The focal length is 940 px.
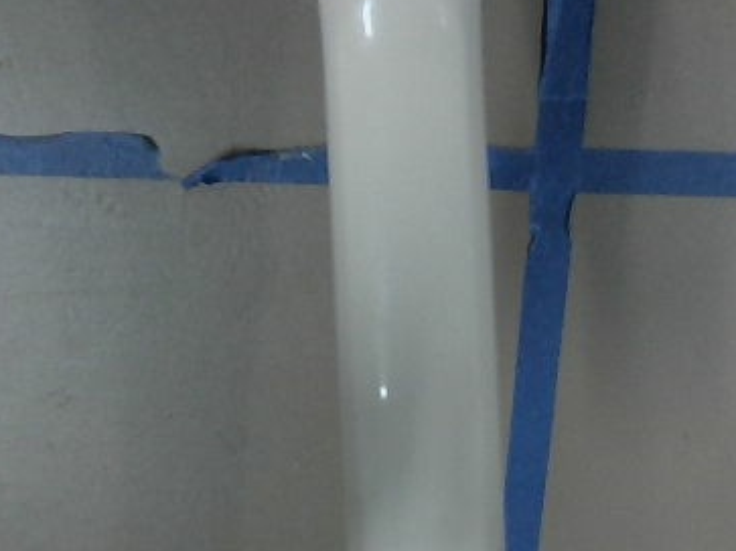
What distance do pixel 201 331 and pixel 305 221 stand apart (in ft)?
0.117

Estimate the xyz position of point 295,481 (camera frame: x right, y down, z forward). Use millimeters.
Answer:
(-18, 50, 229)

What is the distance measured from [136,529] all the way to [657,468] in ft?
0.421

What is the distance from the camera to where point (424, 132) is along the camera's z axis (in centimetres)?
12.4

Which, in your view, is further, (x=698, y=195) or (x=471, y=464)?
(x=698, y=195)

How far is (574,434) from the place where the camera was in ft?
0.724

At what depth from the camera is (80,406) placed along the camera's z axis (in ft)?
0.731

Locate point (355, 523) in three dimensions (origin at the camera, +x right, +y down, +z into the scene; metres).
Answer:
(-0.002, 0.035, 0.133)

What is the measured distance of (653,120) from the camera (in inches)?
7.52

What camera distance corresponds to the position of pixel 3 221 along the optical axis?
20.6 centimetres

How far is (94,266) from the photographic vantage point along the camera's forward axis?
209 mm

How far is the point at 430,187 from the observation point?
12.4 centimetres

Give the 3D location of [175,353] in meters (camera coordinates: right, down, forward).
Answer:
(-0.044, 0.018, 0.216)

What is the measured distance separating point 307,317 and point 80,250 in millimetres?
51

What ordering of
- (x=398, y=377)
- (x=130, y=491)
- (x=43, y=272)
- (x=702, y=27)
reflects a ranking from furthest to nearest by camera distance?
(x=130, y=491) → (x=43, y=272) → (x=702, y=27) → (x=398, y=377)

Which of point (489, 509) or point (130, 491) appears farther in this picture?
point (130, 491)

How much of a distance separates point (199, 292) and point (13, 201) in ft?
0.143

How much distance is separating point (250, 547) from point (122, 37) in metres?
0.127

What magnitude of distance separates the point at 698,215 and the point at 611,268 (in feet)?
0.070

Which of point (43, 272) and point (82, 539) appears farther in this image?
point (82, 539)

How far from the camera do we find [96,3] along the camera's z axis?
0.187 m

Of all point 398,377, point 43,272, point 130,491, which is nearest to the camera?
point 398,377

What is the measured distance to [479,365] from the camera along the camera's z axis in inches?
5.00
